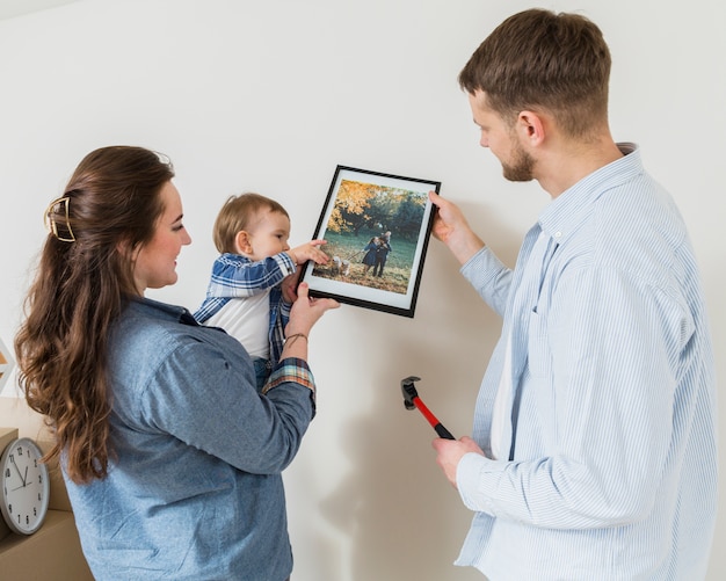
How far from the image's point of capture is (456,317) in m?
1.67

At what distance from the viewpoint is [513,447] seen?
3.64 feet

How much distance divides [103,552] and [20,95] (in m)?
1.87

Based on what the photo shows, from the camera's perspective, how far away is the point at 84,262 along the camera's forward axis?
1.07 metres

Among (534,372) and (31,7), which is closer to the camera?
(534,372)

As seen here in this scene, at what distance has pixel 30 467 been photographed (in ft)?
5.46

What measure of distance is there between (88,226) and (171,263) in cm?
18

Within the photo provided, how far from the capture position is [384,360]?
1754 millimetres

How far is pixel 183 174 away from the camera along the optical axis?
2.02 meters

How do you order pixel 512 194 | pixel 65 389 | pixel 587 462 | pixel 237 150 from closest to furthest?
1. pixel 587 462
2. pixel 65 389
3. pixel 512 194
4. pixel 237 150

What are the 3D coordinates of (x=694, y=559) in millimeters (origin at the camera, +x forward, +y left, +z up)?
(1104, -596, -484)

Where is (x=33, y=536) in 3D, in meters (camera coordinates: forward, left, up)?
(1.61, 0.87, -0.65)

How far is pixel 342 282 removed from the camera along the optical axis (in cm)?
148

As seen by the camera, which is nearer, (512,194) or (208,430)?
(208,430)

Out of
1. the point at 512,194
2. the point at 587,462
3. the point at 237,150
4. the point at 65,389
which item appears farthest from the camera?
the point at 237,150

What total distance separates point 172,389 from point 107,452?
18cm

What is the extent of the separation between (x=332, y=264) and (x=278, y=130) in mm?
588

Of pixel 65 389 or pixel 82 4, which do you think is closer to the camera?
pixel 65 389

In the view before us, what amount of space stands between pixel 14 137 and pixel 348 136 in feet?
4.69

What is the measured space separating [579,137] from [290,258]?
705 mm

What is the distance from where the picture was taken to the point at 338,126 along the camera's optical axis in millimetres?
1775

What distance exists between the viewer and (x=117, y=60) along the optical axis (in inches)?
84.1

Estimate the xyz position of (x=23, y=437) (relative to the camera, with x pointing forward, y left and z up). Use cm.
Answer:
(169, 93, -41)
